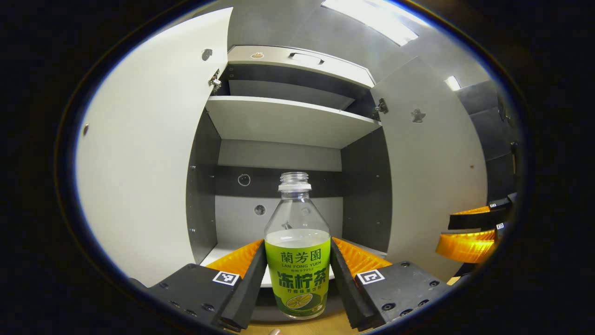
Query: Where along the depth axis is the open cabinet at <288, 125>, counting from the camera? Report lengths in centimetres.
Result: Approximately 43.0 cm.
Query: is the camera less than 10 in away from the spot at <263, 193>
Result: No
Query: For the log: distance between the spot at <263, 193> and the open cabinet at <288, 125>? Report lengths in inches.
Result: They're about 10.8 in apart.
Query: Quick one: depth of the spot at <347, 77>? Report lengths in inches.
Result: 14.9 in, roughly.
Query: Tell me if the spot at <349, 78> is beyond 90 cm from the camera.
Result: No
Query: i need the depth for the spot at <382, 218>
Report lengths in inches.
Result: The depth is 14.3 in.
